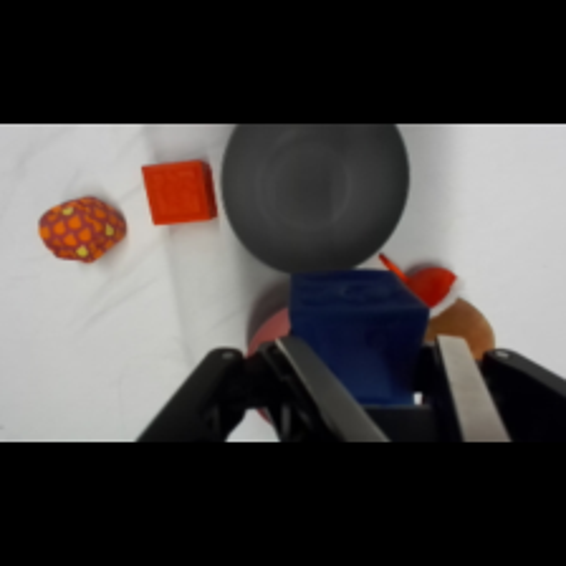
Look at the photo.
What's the distance to the grey bowl at (299, 198) from the camera position? [m] Round it. Leave out the unit. Answer: 0.33
How wide is the red cube at (178, 193), for grasping purposes? [m] Round it. Leave out the unit. Answer: 0.06
Distance of the red cube at (178, 193) from the lens? [m] Round it. Leave out the unit. Answer: 0.29
